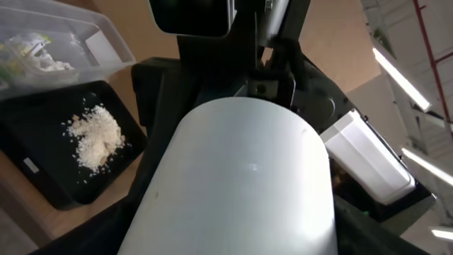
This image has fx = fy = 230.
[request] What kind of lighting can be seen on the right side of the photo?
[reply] Bright white strip lights are shining overhead on the right.
[request] sideways move needed to align with the point @ (241, 176)?
[reply] 0.5 centimetres right.
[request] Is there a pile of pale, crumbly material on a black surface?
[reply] Yes, there is.
[request] Estimate how far from the lens the point @ (241, 176) is.
[reply] 7.0 centimetres.
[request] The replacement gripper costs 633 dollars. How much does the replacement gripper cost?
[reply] The replacement gripper costs 633 dollars.
[request] Gripper vs the point @ (241, 176) in the camera picture: move up or move down to point straight at it?
[reply] Up.
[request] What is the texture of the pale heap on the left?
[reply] Loose and crumbly
